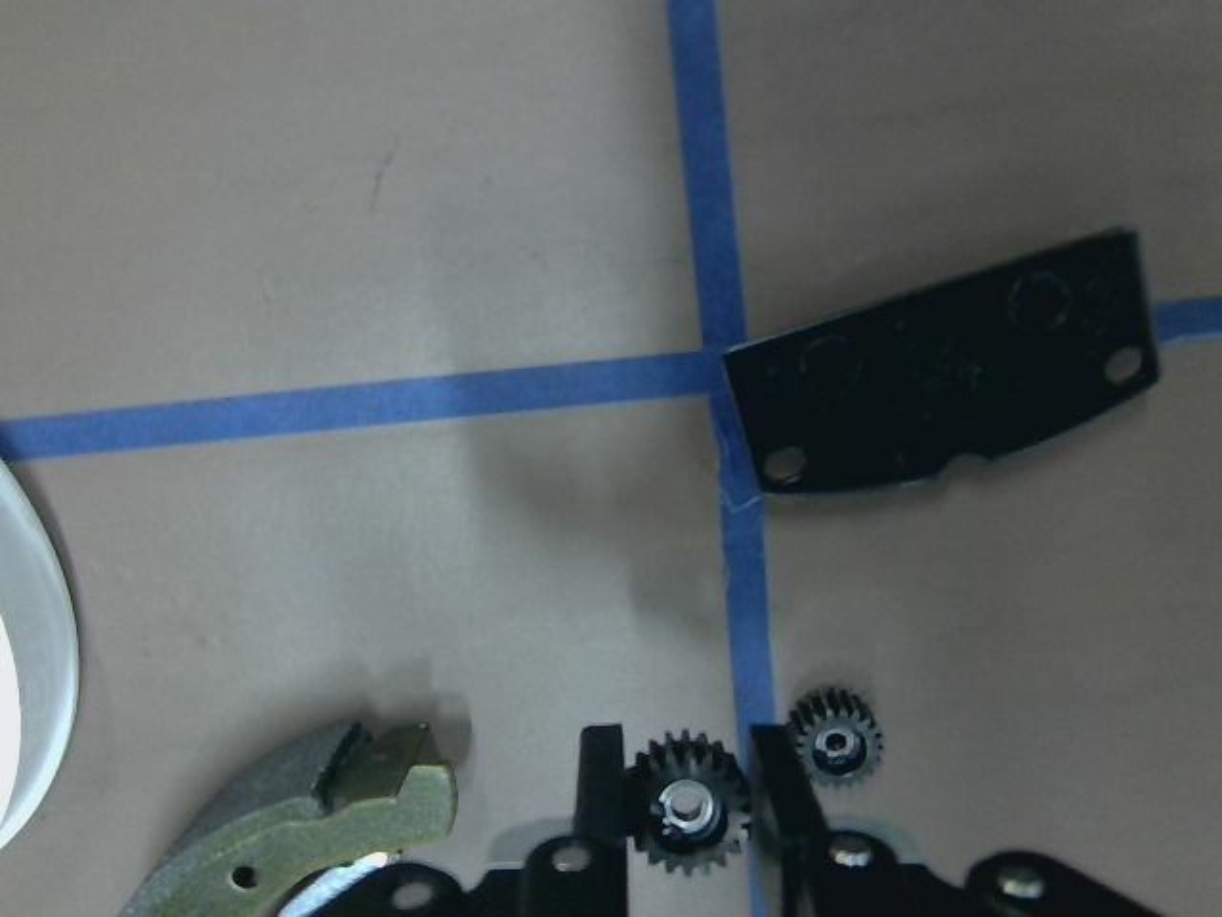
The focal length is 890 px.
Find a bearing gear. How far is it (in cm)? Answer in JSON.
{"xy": [690, 797], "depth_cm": 15.1}
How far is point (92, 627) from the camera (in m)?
0.216
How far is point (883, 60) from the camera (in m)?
0.185
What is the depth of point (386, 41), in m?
0.185
